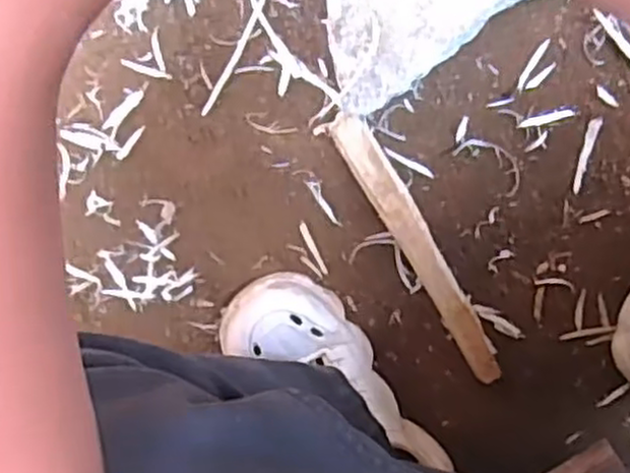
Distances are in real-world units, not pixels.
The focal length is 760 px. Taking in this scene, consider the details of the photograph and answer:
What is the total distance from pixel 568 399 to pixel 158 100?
1.448 ft

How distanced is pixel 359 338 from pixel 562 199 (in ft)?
0.71

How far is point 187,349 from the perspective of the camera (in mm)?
663

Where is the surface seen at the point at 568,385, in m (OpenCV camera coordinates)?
(0.233, 0.137, 0.679)

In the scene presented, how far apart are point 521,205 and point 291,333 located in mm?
226

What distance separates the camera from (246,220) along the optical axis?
62.3cm

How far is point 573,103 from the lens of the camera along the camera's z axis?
0.61 m

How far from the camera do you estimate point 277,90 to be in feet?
1.94

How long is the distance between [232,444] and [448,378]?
40.4 centimetres

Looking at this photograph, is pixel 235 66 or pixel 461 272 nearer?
pixel 235 66

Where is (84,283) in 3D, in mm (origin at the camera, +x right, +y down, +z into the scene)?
(-181, 37, 637)

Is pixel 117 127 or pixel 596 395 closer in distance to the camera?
pixel 117 127

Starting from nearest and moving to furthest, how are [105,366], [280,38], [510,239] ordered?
[105,366]
[280,38]
[510,239]

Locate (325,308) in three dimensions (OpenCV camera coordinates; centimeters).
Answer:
(0.9, 5.8, 61.9)

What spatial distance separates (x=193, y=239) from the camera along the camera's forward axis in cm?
62.5

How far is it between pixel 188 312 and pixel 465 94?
29.0 cm

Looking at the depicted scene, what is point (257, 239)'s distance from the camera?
0.63m

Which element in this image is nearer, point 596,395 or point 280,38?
point 280,38

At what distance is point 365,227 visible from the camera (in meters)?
0.63

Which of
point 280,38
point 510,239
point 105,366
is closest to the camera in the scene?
point 105,366

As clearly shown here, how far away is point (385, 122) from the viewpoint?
594 mm

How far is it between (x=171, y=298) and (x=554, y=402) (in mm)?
354

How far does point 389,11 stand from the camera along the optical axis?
500 mm
